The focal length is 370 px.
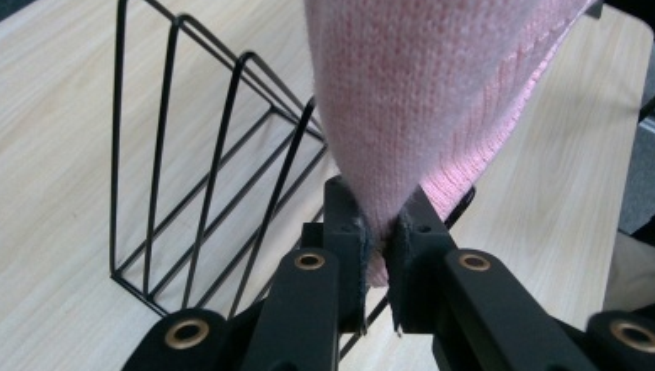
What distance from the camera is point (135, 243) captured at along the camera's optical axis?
28.4 centimetres

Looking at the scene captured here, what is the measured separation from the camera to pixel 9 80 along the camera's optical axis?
0.335 meters

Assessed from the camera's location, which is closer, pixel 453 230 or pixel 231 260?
pixel 231 260

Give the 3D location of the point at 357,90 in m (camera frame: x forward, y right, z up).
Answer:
(0.070, 0.006, 0.018)

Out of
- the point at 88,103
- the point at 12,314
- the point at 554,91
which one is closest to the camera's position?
the point at 12,314

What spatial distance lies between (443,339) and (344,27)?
0.065 m

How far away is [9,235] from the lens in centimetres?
27.8

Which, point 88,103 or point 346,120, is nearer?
point 346,120

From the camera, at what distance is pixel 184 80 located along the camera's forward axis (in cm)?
35.3

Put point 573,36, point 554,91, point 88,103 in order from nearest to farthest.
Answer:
point 88,103, point 554,91, point 573,36

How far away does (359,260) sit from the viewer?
8.2 cm

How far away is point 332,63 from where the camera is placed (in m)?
0.069

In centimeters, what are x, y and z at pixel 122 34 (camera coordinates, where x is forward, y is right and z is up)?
(16.4, -9.2, 6.7)

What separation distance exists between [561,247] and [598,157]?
119mm

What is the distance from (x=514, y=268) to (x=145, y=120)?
348 millimetres

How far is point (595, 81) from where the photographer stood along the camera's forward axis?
1.353 ft

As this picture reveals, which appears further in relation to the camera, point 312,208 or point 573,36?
point 573,36

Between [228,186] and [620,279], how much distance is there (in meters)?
0.455

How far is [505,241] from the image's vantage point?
0.316 meters

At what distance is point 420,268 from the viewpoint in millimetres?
80

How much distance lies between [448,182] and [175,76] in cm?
32.1

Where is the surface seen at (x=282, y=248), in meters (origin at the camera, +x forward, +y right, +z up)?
(0.294, -0.036, -0.050)

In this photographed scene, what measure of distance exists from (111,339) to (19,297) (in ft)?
0.241
